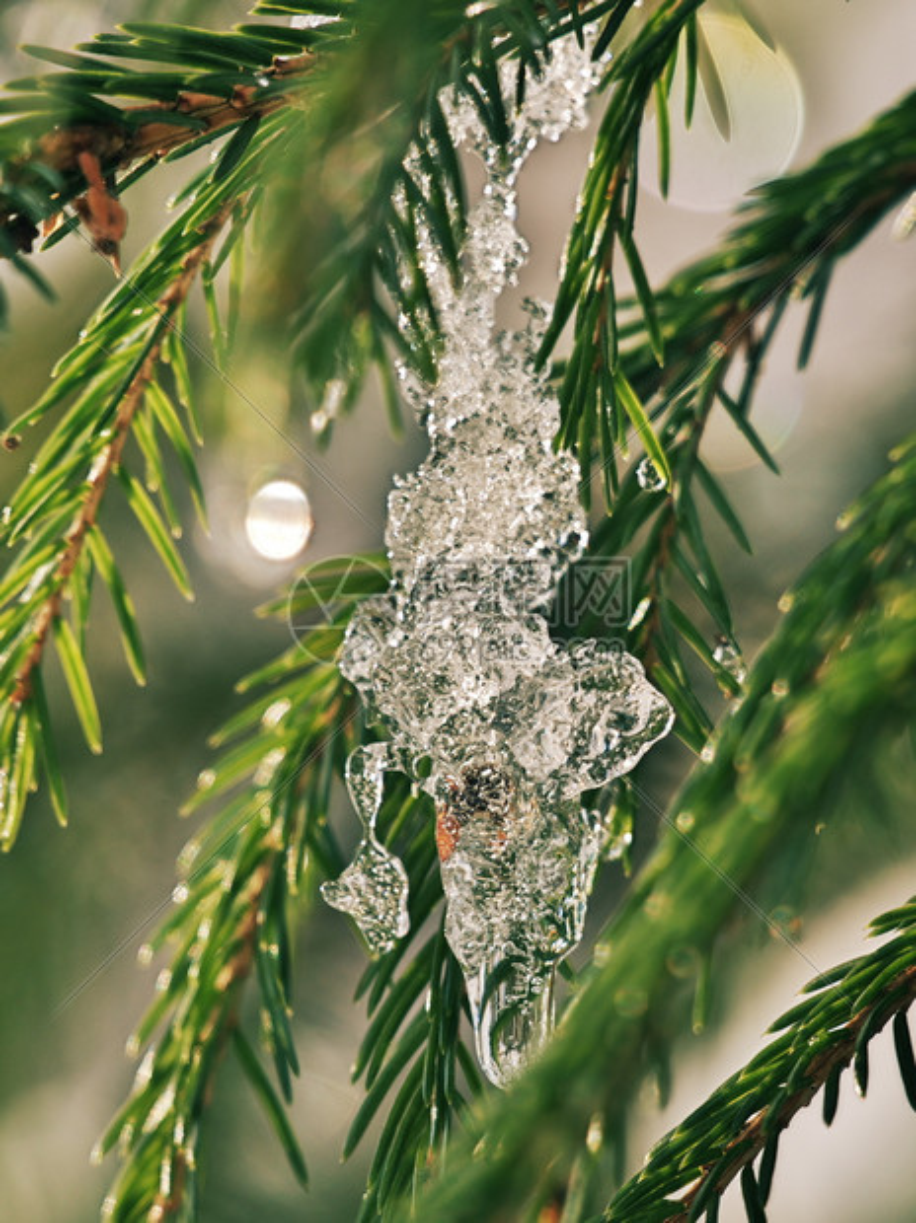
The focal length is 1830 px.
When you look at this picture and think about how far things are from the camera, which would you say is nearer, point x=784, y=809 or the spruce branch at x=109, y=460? point x=784, y=809
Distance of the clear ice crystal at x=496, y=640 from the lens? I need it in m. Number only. 0.19
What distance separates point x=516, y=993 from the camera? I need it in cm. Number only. 18
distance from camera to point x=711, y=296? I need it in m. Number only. 0.21
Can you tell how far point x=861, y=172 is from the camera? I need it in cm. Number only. 20
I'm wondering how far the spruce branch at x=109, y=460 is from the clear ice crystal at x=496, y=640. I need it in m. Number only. 0.05
